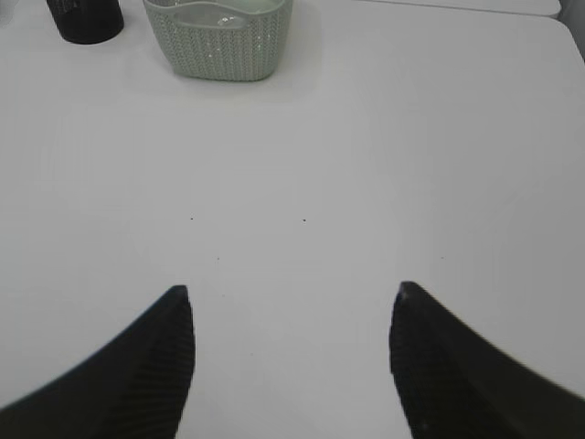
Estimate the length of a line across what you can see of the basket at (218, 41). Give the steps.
True size: about 13.7 cm
Opposite edges: (157, 40), (285, 40)
Size in the image = 285 - 157 = 128 px
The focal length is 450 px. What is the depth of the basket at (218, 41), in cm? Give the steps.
Depth = focal length * true size / size in the image = 450 * 13.7 / 128 = 48.2 cm
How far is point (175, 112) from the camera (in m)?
0.485
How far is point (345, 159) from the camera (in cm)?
45.1
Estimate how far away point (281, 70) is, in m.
0.536
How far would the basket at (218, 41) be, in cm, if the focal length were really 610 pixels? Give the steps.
Depth = focal length * true size / size in the image = 610 * 13.7 / 128 = 65.3 cm
